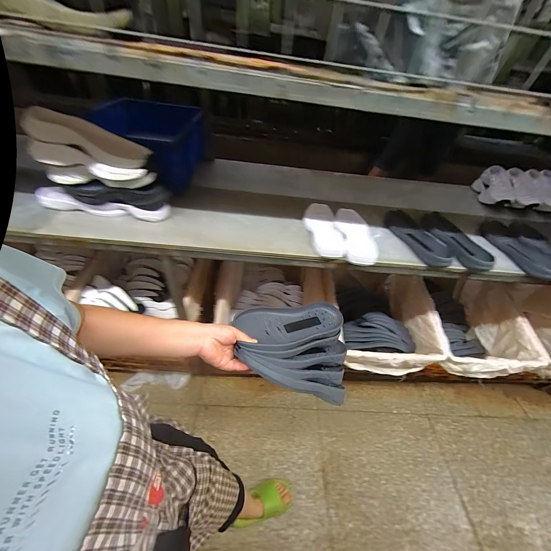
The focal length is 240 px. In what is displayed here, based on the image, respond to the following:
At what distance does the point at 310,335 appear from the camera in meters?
0.538

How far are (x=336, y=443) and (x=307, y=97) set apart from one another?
1.357 meters

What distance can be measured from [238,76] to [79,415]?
0.496m

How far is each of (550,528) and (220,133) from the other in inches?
107.98

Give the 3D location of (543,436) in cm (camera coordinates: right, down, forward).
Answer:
(143.4, 86.2, 126.7)

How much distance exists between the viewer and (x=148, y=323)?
0.394 meters

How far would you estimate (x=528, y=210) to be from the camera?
99.6cm

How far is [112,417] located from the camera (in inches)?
8.00

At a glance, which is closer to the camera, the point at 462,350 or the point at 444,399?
the point at 462,350

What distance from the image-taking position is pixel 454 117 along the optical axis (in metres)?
0.432

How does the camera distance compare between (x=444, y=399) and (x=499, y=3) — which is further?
(x=444, y=399)

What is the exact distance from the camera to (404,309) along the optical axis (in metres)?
1.301

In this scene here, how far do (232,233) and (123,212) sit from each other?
320mm

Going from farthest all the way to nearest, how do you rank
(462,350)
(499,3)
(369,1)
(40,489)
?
(462,350) → (499,3) → (369,1) → (40,489)

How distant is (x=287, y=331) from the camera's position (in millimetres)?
537

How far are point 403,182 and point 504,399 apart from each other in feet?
4.592

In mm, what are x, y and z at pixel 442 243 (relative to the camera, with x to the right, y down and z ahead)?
(547, -104, 778)

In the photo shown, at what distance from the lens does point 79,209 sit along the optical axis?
68.9cm

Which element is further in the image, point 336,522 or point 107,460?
point 336,522

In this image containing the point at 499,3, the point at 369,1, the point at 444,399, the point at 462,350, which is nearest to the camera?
the point at 369,1

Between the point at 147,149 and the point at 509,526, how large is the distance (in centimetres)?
195.7

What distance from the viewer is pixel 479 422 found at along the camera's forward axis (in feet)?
4.214

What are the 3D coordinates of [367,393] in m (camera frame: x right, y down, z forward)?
(0.520, 0.667, 1.335)
